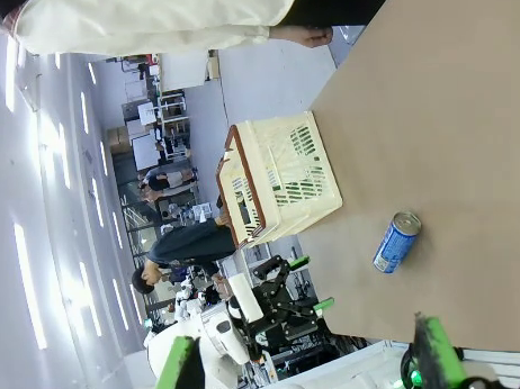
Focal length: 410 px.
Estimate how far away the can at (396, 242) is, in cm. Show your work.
Physical size ≈ 5.3 cm
Edges: (384, 236), (410, 249)
Size in the image = √((410 − 384)² + (249 − 236)²) = 29 px
Distance from the camera = focal length × physical size ÷ size in the image = 410 × 5.3 ÷ 29 = 74.9 cm
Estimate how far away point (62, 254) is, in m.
3.92
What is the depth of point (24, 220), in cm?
305.8
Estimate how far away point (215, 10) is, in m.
0.61
